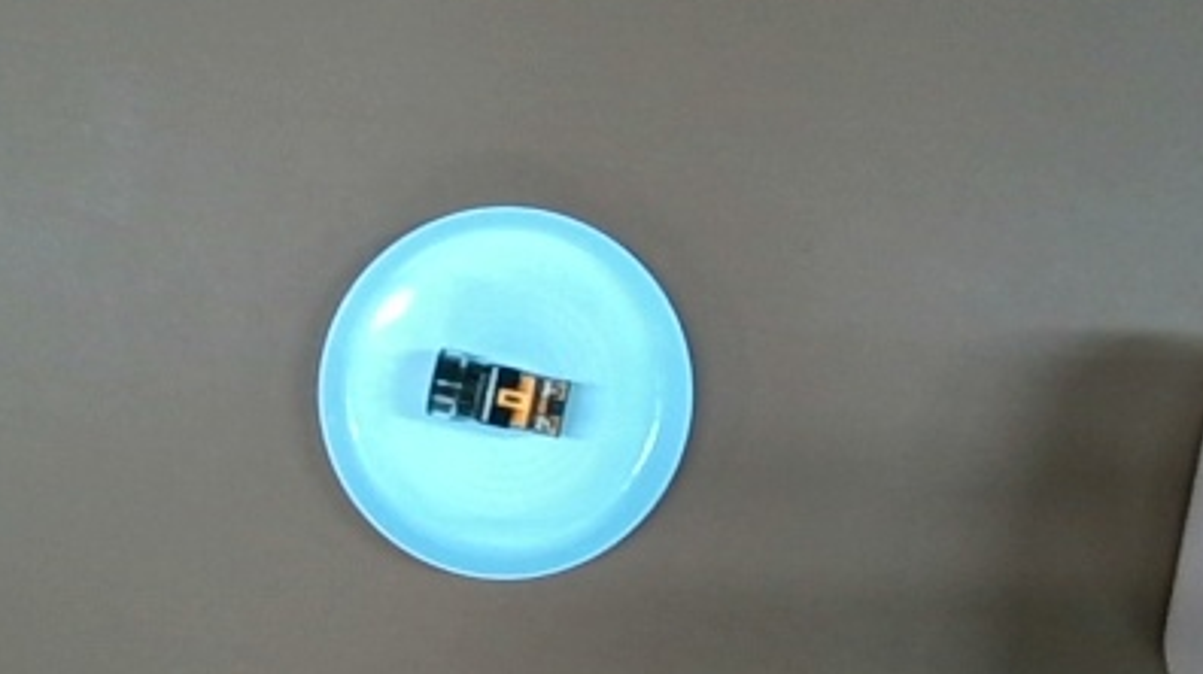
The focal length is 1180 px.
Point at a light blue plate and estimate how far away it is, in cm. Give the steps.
Position in the image: (511, 286)
Endpoints: (320, 393), (691, 393)
Apparent size = 691 − 320 = 371 px
True size ≈ 18.6 cm
Depth = focal length × true size ÷ apparent size = 1180 × 18.6 ÷ 371 = 59.2 cm
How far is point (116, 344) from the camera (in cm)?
59.8
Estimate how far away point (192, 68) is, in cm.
59.3
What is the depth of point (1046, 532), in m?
0.623
